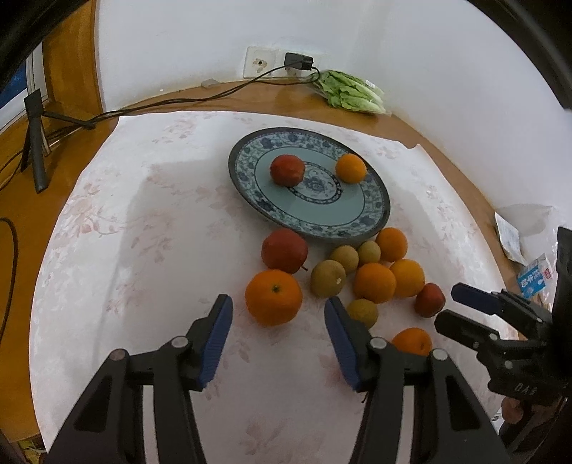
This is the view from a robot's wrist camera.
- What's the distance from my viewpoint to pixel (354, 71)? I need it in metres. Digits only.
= 0.552
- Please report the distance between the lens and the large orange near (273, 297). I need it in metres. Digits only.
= 0.124
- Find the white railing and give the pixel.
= white railing not found
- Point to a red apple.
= (286, 170)
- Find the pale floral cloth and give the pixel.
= (150, 221)
